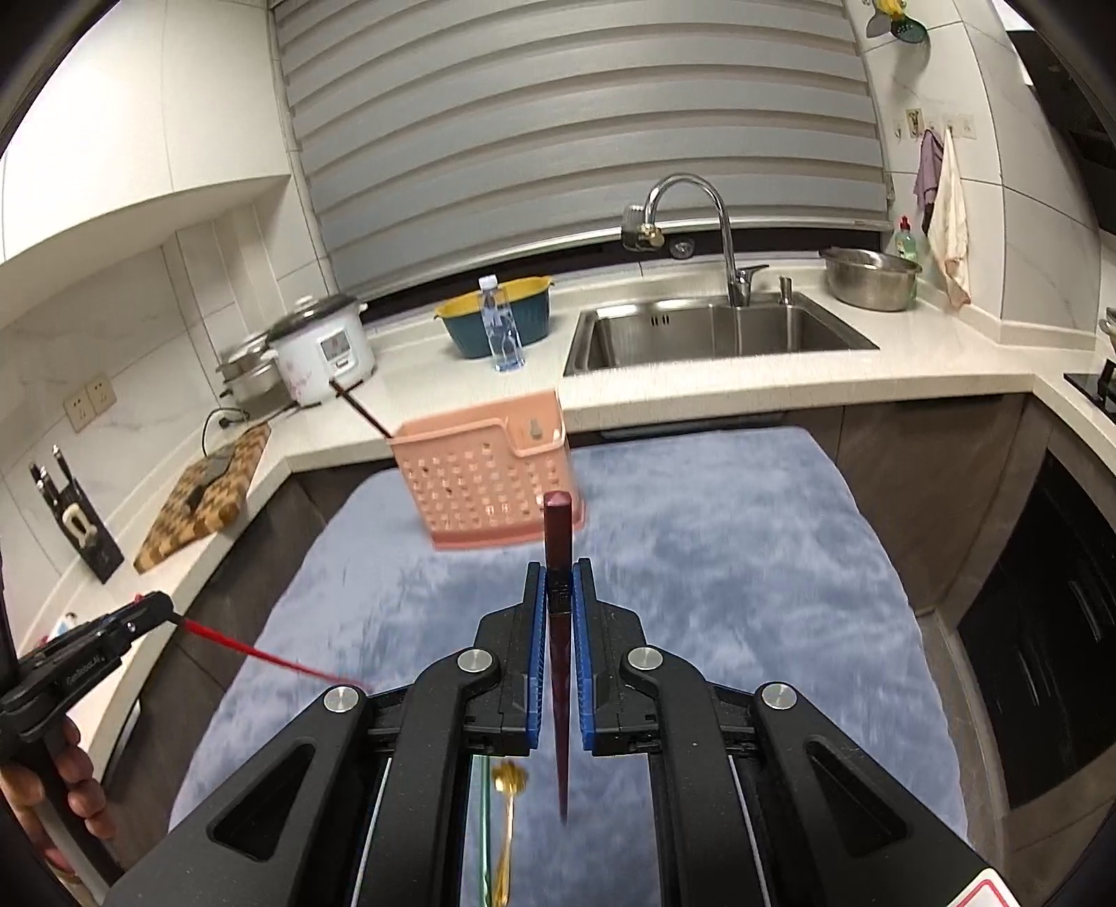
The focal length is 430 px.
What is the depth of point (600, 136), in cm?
84.4
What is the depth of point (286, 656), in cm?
38.6
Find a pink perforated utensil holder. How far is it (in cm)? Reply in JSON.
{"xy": [478, 470], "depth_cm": 43.7}
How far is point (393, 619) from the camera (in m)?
0.410
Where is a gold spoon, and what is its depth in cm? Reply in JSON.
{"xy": [509, 779], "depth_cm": 24.7}
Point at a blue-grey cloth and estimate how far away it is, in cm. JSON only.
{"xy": [741, 552], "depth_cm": 37.8}
